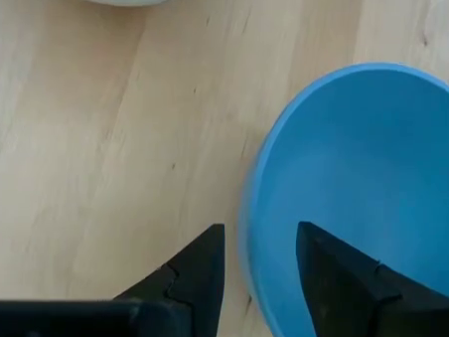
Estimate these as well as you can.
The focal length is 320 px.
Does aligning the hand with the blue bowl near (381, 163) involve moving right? Yes.
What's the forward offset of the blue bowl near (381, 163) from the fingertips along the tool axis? Around 4.0 inches.
